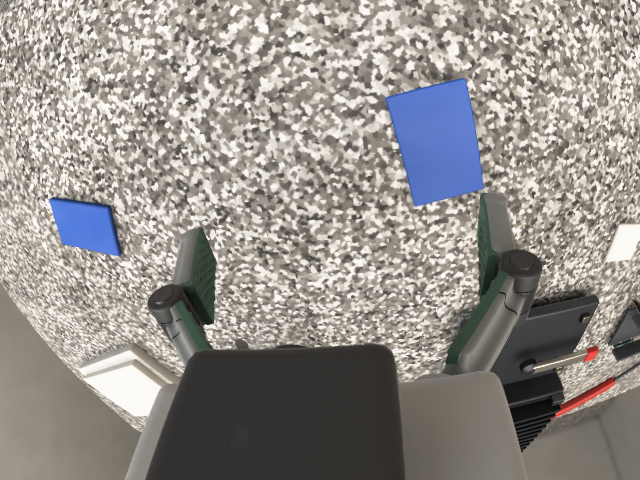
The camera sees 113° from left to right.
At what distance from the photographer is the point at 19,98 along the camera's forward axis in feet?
0.66

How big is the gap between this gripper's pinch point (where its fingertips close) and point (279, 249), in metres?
0.13

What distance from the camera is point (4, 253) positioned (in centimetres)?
32.5

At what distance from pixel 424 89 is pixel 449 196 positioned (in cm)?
8.7

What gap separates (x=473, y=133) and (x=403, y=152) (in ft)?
0.18

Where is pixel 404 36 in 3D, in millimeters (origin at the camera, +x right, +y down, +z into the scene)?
(56, -134, 180)

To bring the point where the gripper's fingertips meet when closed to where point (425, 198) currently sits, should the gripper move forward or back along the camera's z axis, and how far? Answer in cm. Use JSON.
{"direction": "forward", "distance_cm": 8.5}

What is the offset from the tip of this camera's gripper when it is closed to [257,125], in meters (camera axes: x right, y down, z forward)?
(-0.055, -0.078, 0.064)

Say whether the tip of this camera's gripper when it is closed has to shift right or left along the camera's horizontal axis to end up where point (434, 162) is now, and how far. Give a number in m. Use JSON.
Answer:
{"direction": "right", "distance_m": 0.075}

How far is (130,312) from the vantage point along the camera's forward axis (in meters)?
0.35

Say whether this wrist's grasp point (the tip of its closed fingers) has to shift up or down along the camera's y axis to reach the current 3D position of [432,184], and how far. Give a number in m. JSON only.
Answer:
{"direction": "up", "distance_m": 0.037}

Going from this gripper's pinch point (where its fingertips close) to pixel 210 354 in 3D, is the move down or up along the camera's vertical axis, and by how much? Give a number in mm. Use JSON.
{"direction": "down", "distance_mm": 22}

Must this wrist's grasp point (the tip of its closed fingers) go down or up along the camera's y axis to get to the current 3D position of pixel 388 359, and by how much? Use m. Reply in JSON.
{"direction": "down", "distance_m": 0.021}

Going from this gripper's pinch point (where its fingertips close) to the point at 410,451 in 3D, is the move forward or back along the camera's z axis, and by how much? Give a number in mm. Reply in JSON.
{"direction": "back", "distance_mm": 113}

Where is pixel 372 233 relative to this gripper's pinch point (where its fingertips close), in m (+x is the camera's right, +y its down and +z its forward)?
(0.034, 0.000, 0.110)

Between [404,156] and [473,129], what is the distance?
0.06 meters

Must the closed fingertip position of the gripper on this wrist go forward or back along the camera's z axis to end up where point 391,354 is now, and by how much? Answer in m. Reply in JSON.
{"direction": "back", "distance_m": 0.117}

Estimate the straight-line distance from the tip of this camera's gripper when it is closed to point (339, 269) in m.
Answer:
0.14

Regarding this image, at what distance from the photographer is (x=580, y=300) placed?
27.5 cm

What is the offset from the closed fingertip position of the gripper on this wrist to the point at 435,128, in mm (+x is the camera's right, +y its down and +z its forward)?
(72, -74, 53)
